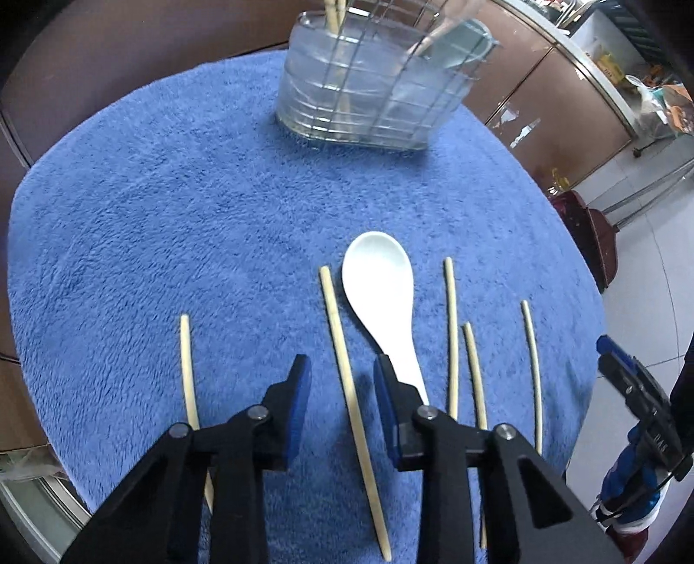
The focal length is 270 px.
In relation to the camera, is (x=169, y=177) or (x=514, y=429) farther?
(x=169, y=177)

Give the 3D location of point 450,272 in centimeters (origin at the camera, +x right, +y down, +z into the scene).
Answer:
(7.6, -1.4, 17.8)

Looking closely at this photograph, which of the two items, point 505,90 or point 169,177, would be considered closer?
point 169,177

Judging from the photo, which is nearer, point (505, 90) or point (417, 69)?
point (417, 69)

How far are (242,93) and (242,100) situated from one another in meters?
0.013

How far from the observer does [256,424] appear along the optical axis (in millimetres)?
72

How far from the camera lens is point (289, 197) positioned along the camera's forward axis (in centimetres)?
16.3

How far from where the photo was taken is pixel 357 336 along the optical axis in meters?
0.148

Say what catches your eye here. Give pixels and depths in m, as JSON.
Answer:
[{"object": "blue fleecy cloth", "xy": [173, 195], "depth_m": 0.140}, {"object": "white spoon", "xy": [377, 278], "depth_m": 0.155}]

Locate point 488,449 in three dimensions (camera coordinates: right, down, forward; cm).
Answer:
(4.5, 4.9, 6.3)

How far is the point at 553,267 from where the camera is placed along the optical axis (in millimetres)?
237

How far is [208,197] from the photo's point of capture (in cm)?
14.7

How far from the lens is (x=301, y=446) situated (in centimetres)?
12.0

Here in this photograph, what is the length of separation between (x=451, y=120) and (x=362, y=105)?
19.3 cm

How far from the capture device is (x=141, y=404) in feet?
0.332

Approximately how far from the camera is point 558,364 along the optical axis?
0.194m

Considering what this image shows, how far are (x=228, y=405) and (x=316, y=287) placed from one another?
0.264 feet

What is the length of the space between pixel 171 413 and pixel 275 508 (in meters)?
0.075
